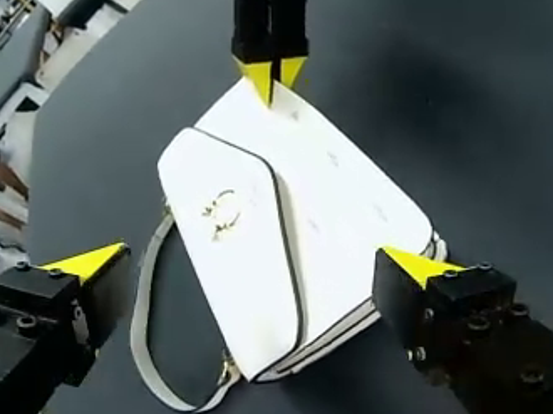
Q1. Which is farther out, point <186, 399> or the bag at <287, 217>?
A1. point <186, 399>

